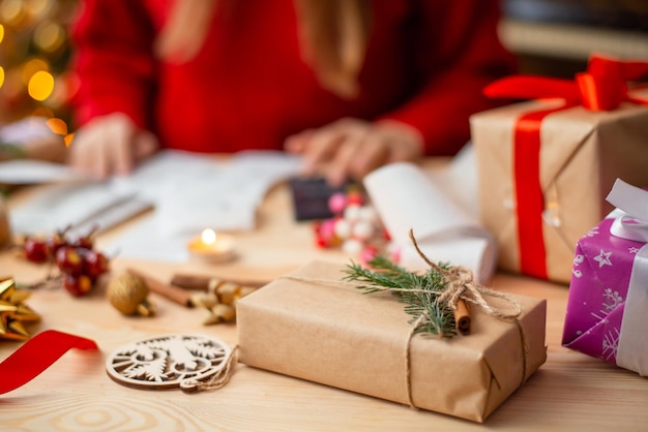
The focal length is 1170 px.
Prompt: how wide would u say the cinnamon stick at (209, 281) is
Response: Best guess: 1.1 centimeters.

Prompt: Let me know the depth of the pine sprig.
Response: The camera is 75.5 centimeters from the pine sprig.

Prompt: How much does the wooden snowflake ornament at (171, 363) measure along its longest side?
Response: Approximately 8.4 centimeters.

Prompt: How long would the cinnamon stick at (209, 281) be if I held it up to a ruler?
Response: About 7.5 centimeters.

